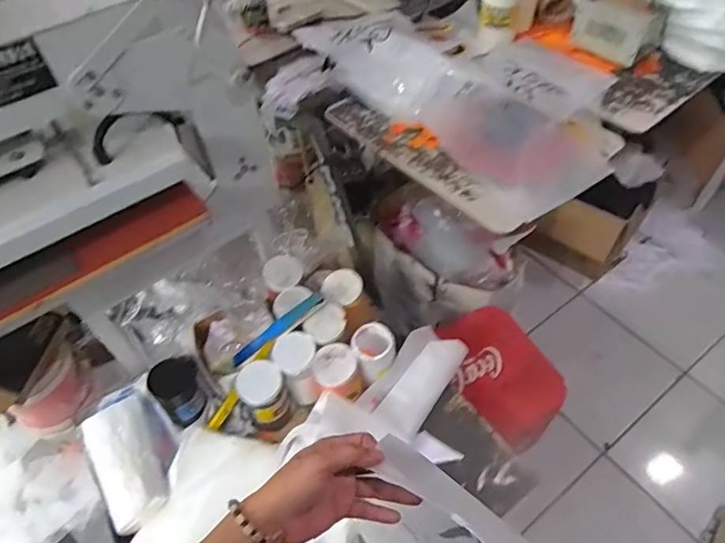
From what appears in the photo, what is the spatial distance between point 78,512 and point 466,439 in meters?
1.10

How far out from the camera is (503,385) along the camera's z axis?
4.159ft

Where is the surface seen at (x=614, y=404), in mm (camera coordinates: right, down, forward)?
(748, 395, 1527)

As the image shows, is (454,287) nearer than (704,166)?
Yes

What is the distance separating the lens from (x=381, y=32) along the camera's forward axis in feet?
4.06

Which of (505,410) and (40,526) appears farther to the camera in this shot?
(40,526)

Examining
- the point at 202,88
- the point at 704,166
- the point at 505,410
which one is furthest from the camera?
the point at 704,166

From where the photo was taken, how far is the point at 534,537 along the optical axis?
1318mm

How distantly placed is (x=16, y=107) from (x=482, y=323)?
106.9 centimetres

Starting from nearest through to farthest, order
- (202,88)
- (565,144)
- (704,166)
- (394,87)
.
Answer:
(202,88) < (565,144) < (394,87) < (704,166)

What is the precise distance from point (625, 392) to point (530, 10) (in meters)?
1.12

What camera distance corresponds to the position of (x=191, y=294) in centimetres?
150.4

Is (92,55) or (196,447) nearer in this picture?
(92,55)

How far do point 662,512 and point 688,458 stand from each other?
16.6 centimetres

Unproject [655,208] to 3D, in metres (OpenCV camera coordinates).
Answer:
(1.118, -0.239, 1.962)

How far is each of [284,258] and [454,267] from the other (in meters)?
0.50

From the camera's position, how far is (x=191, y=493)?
102.5 cm

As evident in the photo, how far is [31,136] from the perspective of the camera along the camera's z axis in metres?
0.88

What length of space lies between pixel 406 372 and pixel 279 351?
0.947ft

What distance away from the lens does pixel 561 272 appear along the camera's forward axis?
178.4 cm

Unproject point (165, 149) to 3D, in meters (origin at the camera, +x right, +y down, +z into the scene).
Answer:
(-0.353, -0.219, 0.922)

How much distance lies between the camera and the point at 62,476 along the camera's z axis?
57.38 inches

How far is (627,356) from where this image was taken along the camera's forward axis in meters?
1.63
